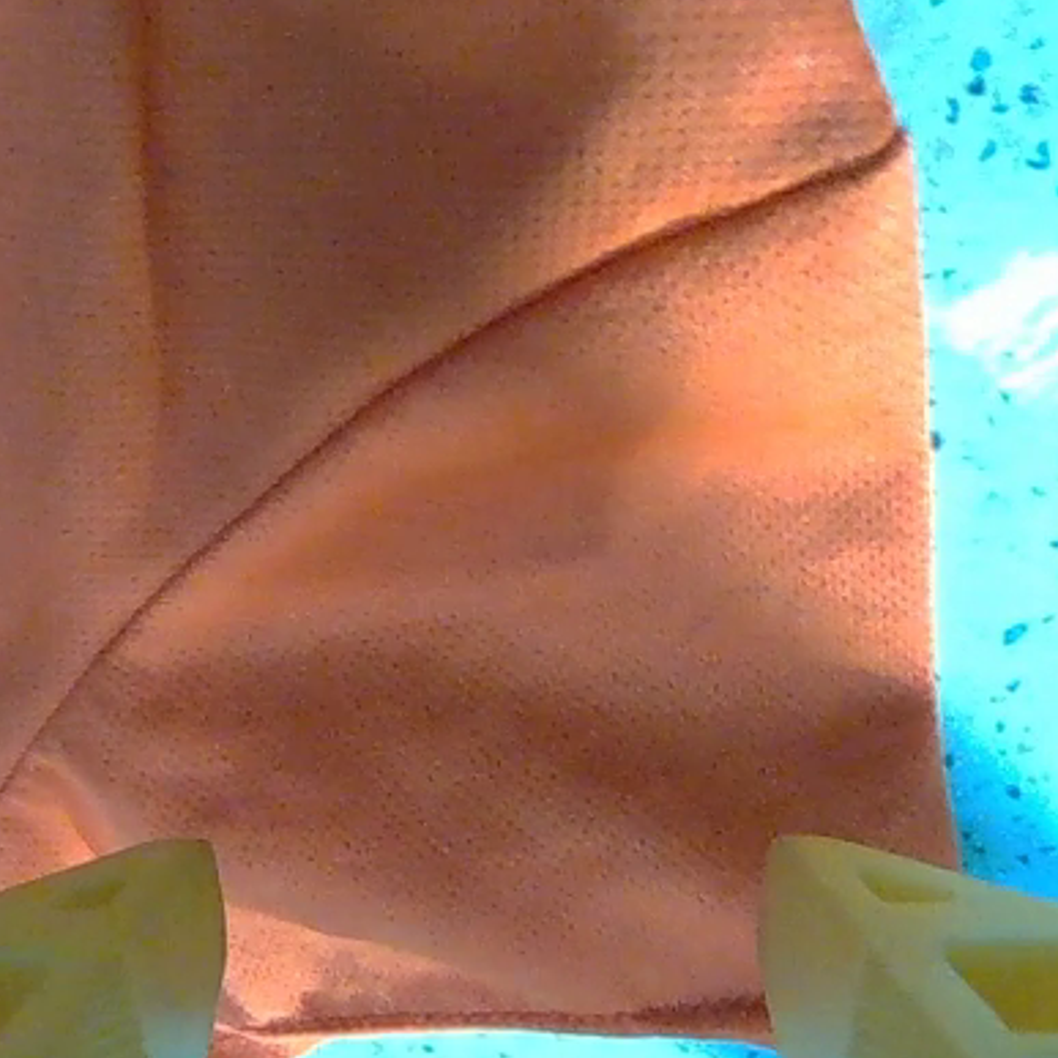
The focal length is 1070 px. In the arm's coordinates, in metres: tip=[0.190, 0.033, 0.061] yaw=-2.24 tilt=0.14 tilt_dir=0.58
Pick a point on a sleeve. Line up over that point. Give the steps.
Sleeve: at (553, 621)
Spot straight below the gripper: (537, 605)
Gap right in the picture ≈ 0.002 m
Gap up in the picture ≈ -0.002 m
Picture right, in the arm's axes = (cos(yaw), sin(yaw)) = (cos(-2.24), sin(-2.24)) = (-0.620, -0.784)
Picture up, in the arm's axes = (-sin(yaw), cos(yaw)) = (0.784, -0.620)
Move = gap right × picture right + gap up × picture up = 0.002 × (-0.620, -0.784) + (-0.002) × (0.784, -0.620) = (-0.003, 0.000) m
Goal = tip + move = (0.190, 0.033) + (-0.003, 0.000) = (0.187, 0.033) m
Distance to move = √((-0.003)² + 0.000²) = 0.003 m
Lined up already (within 0.02 m)? 0.003 < 0.02, so yes
